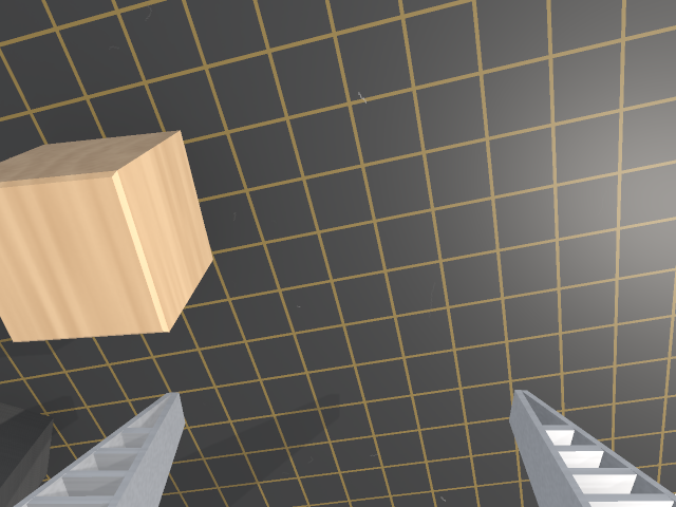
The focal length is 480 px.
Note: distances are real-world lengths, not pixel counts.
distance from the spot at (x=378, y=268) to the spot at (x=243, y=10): 9.0 centimeters
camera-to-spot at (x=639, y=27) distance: 13.0 centimeters
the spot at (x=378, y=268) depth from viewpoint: 16.6 centimeters
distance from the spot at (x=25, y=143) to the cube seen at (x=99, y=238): 6.4 centimeters
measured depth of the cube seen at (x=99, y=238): 11.5 centimeters
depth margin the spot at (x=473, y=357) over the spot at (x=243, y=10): 4.9 centimeters
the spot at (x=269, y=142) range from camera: 14.8 centimeters
